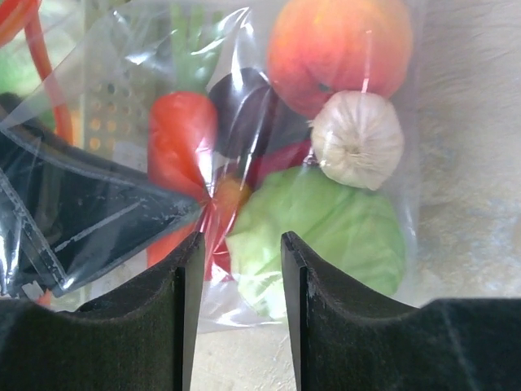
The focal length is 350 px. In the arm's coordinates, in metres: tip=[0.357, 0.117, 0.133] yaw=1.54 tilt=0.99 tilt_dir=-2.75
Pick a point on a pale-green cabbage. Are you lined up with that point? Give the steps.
Pale-green cabbage: at (341, 216)
Going straight down, the gripper lands at: (333, 217)
Error right in the picture ≈ 0.027 m
Error up in the picture ≈ 0.007 m
Picture right, in the arm's axes = (cos(yaw), sin(yaw)) = (cos(1.54), sin(1.54)) = (0.031, 1.000)
Picture up, in the arm's axes = (-sin(yaw), cos(yaw)) = (-1.000, 0.031)
Move = error right · picture right + error up · picture up = 0.027 · (0.031, 1.000) + 0.007 · (-1.000, 0.031) = (-0.006, 0.027) m
New position = tip + move = (0.357, 0.117) + (-0.006, 0.027) = (0.351, 0.144) m
Length of the move = √((-0.006)² + 0.027²) = 0.028 m
Lined up (within 0.02 m)? 0.028 ≥ 0.02, so no
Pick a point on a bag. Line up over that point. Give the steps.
Bag: at (235, 126)
Going straight down, the gripper lands at: (333, 217)
Error right in the picture ≈ -0.037 m
Error up in the picture ≈ 0.058 m
Picture right, in the arm's axes = (cos(yaw), sin(yaw)) = (cos(1.54), sin(1.54)) = (0.031, 1.000)
Picture up, in the arm's axes = (-sin(yaw), cos(yaw)) = (-1.000, 0.031)
Move = error right · picture right + error up · picture up = -0.037 · (0.031, 1.000) + 0.058 · (-1.000, 0.031) = (-0.059, -0.035) m
New position = tip + move = (0.357, 0.117) + (-0.059, -0.035) = (0.298, 0.082) m
Length of the move = √((-0.059)² + (-0.035)²) = 0.069 m
Already lined up (within 0.02 m)? 0.069 ≥ 0.02, so no
